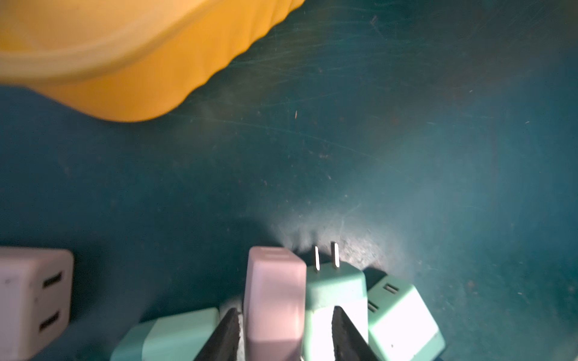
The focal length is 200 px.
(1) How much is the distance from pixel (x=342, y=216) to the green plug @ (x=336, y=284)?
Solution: 1.7 inches.
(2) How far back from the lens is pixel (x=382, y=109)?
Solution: 5.7 inches.
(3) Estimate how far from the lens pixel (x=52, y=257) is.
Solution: 3.6 inches.
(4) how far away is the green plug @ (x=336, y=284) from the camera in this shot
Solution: 4.2 inches.
